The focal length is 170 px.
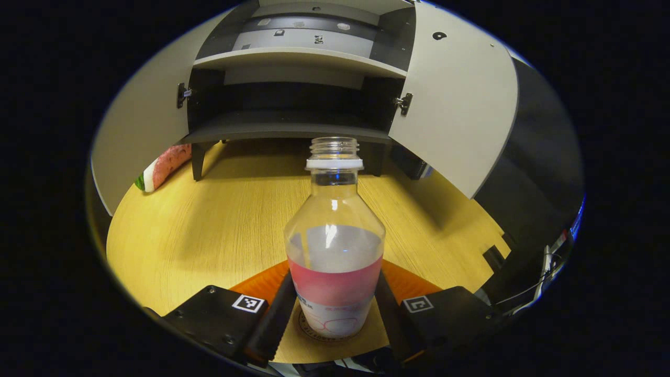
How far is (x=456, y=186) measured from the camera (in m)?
0.201

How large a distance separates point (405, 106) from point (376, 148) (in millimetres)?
136

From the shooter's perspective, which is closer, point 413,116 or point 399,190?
point 413,116

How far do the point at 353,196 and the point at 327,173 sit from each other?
0.072 ft

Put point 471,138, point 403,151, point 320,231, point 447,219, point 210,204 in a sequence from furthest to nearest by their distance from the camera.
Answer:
point 403,151, point 447,219, point 210,204, point 471,138, point 320,231

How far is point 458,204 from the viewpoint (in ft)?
1.251

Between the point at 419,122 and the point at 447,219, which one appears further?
the point at 447,219

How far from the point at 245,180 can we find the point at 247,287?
0.282m

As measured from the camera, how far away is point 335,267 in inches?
3.09

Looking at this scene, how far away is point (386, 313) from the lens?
0.077 meters

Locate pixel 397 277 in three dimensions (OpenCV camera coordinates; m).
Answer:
(0.047, 0.074, 0.104)

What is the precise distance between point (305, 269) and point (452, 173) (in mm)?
244

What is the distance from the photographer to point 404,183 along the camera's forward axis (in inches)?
16.15

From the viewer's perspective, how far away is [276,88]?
38.8 cm

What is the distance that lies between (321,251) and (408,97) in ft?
1.142

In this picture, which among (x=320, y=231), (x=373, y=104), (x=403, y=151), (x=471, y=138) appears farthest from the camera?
(x=403, y=151)

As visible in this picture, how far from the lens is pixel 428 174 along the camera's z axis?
45.9 centimetres

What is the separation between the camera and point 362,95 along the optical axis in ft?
1.463

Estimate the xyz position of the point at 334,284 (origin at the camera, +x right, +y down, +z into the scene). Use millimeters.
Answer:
(0, 59, 80)

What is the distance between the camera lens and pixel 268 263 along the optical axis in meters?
0.192

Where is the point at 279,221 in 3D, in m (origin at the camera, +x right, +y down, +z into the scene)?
(-0.088, 0.055, 0.254)

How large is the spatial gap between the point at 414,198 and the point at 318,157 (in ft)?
1.125

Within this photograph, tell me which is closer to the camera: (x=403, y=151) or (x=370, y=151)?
(x=370, y=151)
